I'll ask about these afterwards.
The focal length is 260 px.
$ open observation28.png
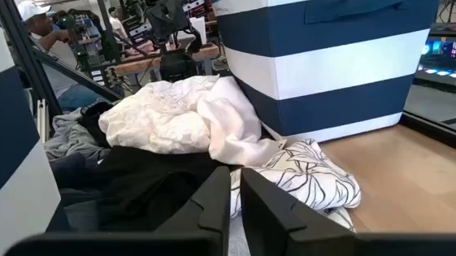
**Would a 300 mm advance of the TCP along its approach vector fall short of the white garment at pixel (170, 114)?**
Yes.

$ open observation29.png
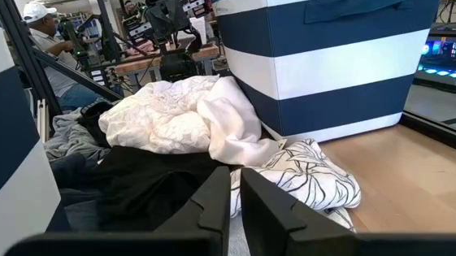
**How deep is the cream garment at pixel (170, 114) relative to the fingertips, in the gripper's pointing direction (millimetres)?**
417 mm.

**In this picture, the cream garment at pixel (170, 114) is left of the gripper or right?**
Left.

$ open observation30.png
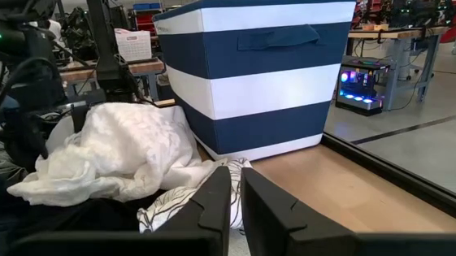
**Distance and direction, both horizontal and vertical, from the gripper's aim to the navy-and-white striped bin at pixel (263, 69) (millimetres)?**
Right 73 mm, up 12 mm.

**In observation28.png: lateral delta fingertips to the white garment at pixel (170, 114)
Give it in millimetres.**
Left 92 mm.

